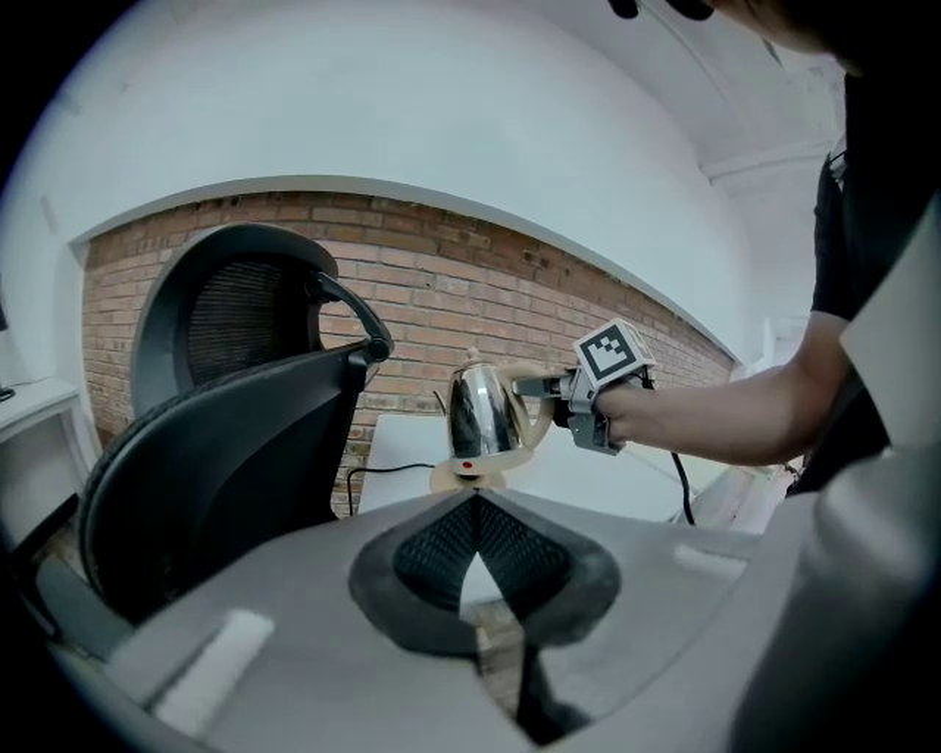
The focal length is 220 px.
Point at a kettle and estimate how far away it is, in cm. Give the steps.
Location: (491, 433)
Edge pixels: (489, 475), (507, 364)
Span in the image = sqrt((507 - 489)^2 + (475 - 364)^2) = 112 px
True span ≈ 18.8 cm
Distance from the camera = focal length * true span / span in the image = 220 * 18.8 / 112 = 36.9 cm
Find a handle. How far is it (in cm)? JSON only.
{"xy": [534, 433], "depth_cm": 35.5}
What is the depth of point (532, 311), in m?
0.827
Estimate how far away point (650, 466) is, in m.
0.577
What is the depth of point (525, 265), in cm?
78.3
